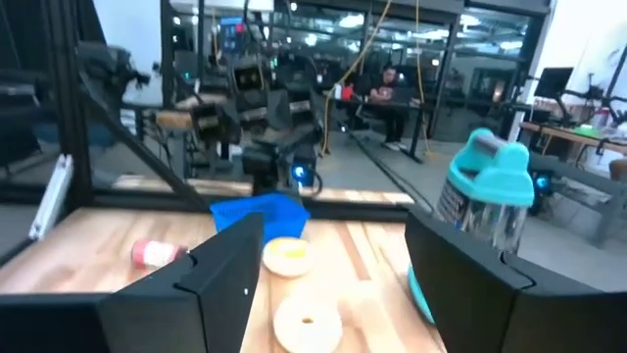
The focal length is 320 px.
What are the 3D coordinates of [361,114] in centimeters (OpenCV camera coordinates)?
(73.3, -88.6, 469.1)

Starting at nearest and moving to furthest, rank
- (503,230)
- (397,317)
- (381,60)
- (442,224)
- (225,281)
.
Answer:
(225,281) → (442,224) → (503,230) → (397,317) → (381,60)

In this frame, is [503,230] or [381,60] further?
[381,60]

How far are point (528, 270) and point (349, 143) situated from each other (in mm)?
5057

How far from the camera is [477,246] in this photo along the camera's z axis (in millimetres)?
78

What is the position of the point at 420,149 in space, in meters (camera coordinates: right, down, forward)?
(1.707, -0.392, 4.965)

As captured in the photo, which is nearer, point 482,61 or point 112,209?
point 112,209

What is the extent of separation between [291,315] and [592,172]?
3.605m

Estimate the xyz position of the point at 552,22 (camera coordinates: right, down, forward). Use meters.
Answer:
(3.619, -2.288, 4.742)

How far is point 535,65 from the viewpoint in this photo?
4.836 meters

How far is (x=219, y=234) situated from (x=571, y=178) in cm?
371.6

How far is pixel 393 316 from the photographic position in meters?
0.443

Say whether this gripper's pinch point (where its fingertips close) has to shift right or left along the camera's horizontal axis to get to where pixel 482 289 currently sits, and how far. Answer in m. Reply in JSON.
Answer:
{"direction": "right", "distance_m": 0.026}

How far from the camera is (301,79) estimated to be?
508 millimetres

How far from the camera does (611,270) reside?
2.303 meters

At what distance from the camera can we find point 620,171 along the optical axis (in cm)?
268.5

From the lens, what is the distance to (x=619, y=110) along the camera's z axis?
316.6cm

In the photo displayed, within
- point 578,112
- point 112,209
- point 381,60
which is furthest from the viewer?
point 381,60

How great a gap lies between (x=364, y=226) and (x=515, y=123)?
4.622 metres

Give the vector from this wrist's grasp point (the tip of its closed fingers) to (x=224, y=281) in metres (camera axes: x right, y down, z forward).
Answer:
(-0.029, 0.005, -0.040)

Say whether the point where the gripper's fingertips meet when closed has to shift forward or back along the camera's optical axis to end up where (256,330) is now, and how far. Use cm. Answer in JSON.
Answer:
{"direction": "forward", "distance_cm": 28.3}

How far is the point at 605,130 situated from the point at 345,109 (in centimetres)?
283.9

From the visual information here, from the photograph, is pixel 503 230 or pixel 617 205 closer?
pixel 503 230

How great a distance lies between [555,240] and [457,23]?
3324 millimetres

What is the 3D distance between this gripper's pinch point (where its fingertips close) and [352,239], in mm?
541

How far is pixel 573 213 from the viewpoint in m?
2.927

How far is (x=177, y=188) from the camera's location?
64.1 cm
